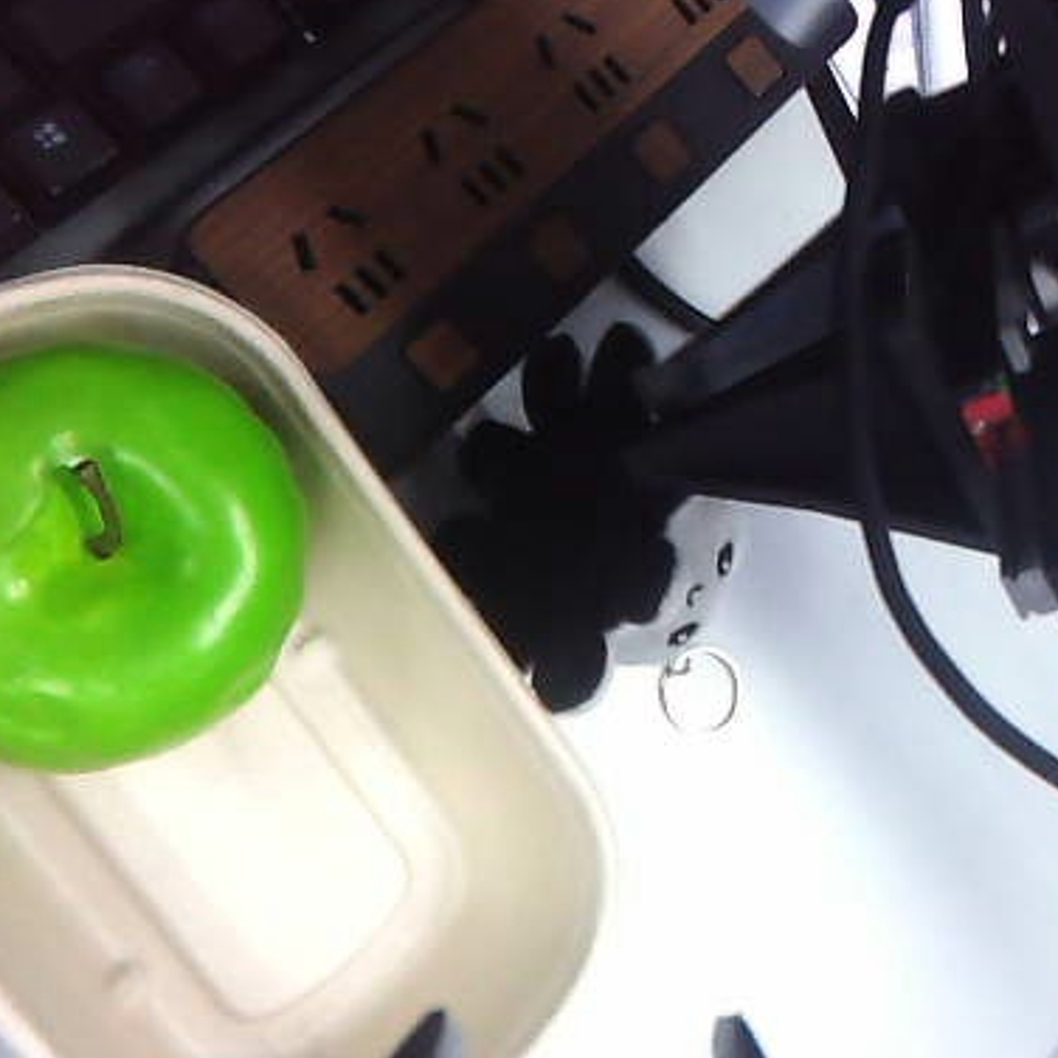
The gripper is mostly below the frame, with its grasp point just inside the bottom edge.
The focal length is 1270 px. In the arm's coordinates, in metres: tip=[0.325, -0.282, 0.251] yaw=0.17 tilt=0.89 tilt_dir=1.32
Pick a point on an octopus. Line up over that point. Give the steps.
Octopus: at (575, 550)
Where the gripper would land: (208, 937)
Gap right in the picture ≈ 0.064 m
Gap up in the picture ≈ 0.086 m
Picture right, in the arm's axes = (cos(yaw), sin(yaw)) = (cos(0.17), sin(0.17)) = (0.986, 0.169)
Picture up, in the arm's axes = (-sin(yaw), cos(yaw)) = (-0.169, 0.986)
Move = gap right × picture right + gap up × picture up = 0.064 × (0.986, 0.169) + 0.086 × (-0.169, 0.986) = (0.049, 0.096) m
Target = tip + move = (0.325, -0.282) + (0.049, 0.096) = (0.374, -0.186) m
Length of the move = √(0.049² + 0.096²) = 0.108 m
Lined up to begin with (within 0.02 m)? 0.108 ≥ 0.02, so no
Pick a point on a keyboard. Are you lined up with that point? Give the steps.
Keyboard: at (12, 46)
Where the gripper would land: (208, 937)
Gap right in the picture ≈ -0.064 m
Gap up in the picture ≈ 0.168 m
Picture right, in the arm's axes = (cos(yaw), sin(yaw)) = (cos(0.17), sin(0.17)) = (0.986, 0.169)
Picture up, in the arm's axes = (-sin(yaw), cos(yaw)) = (-0.169, 0.986)
Move = gap right × picture right + gap up × picture up = -0.064 × (0.986, 0.169) + 0.168 × (-0.169, 0.986) = (-0.091, 0.155) m
Target = tip + move = (0.325, -0.282) + (-0.091, 0.155) = (0.234, -0.127) m
Length of the move = √((-0.091)² + 0.155²) = 0.180 m
Lined up (within 0.02 m)? 0.180 ≥ 0.02, so no
